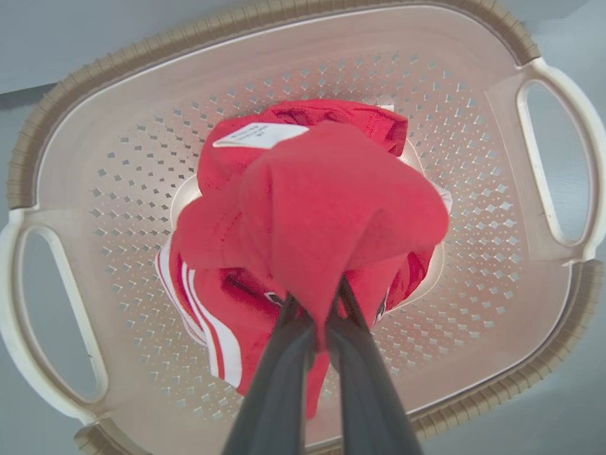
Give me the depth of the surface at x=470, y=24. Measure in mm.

154 mm from the camera.

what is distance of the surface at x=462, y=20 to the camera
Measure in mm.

Roughly 155 mm.

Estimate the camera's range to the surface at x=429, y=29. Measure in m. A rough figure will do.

0.17 m from the camera.

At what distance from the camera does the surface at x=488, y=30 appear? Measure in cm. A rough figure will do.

Around 15 cm.

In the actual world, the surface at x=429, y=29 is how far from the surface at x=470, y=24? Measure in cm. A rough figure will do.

About 2 cm apart.

